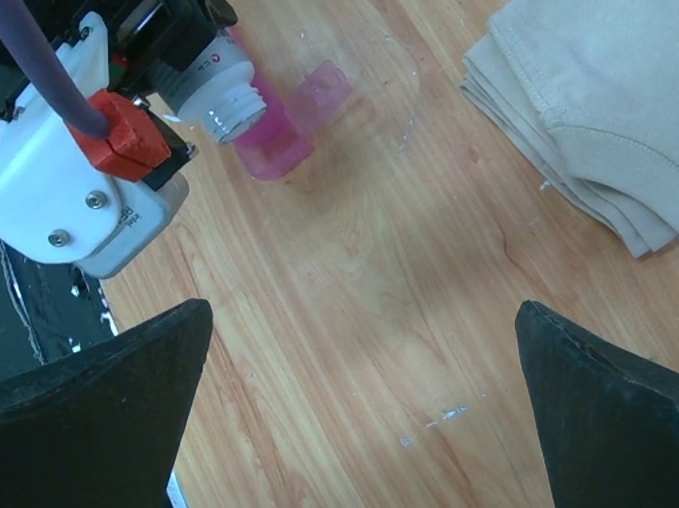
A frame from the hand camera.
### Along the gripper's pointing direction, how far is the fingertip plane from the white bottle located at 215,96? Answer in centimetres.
Looks like 15.4 centimetres.

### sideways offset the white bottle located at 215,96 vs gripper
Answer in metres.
Roughly 0.082 metres to the left for the white bottle located at 215,96.

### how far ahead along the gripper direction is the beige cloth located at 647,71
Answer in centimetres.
About 14.4 centimetres along the axis.

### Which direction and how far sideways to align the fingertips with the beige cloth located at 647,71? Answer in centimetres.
13.3 centimetres to the right, approximately.

